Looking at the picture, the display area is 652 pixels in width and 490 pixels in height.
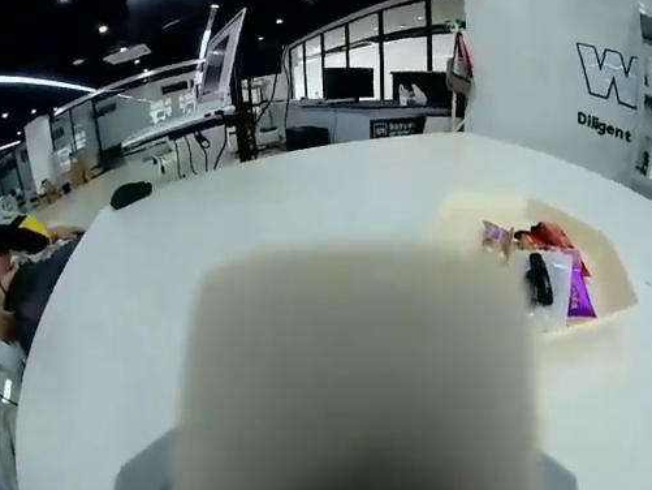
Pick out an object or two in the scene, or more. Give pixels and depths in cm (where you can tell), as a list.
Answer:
- blurred pale block [354, 391]: 13.2 cm
- tray [621, 293]

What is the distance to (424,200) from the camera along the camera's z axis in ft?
1.123

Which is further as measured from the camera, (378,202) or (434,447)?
(378,202)

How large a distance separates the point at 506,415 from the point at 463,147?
702 mm

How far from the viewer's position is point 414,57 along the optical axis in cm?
295.9

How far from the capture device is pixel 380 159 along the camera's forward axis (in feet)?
1.729

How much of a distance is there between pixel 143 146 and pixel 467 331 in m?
0.600

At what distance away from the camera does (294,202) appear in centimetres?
35.9

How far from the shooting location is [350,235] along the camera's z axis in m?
0.278

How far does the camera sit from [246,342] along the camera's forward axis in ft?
0.550

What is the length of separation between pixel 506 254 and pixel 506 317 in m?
0.064

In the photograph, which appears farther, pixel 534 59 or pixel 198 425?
pixel 534 59

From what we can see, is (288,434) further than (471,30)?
No

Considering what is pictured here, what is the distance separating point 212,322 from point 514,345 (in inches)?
8.29

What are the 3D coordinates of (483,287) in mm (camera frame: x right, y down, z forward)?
(123, 34, 188)

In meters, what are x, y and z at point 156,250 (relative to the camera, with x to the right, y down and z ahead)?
(-0.199, 0.008, 0.277)

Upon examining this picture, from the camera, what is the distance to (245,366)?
0.495ft

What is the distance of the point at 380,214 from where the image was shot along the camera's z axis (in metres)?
0.314
